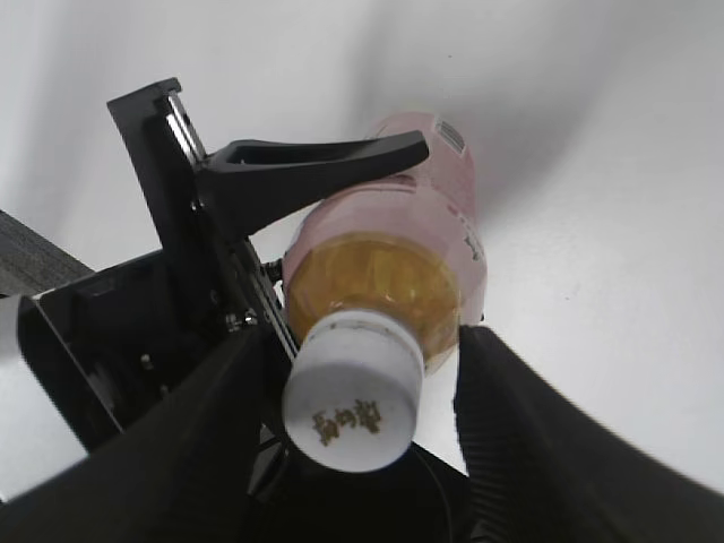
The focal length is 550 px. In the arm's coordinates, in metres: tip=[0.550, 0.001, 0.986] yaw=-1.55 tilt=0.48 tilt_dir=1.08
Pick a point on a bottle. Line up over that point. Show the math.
Bottle: at (390, 256)
Spot straight below the gripper: (359, 367)
Gap right in the image ~ -0.001 m
Gap up in the image ~ 0.021 m
Image right, in the arm's axes = (cos(yaw), sin(yaw)) = (cos(-1.55), sin(-1.55)) = (0.021, -1.000)
Image up, in the arm's axes = (-sin(yaw), cos(yaw)) = (1.000, 0.021)
Move = gap right * image right + gap up * image up = -0.001 * (0.021, -1.000) + 0.021 * (1.000, 0.021) = (0.021, 0.001) m
New position = tip + move = (0.550, 0.001) + (0.021, 0.001) = (0.571, 0.002) m
Length of the move = sqrt(0.021**2 + 0.001**2) = 0.021 m
Already lined up (within 0.02 m)? 0.021 >= 0.02, so no
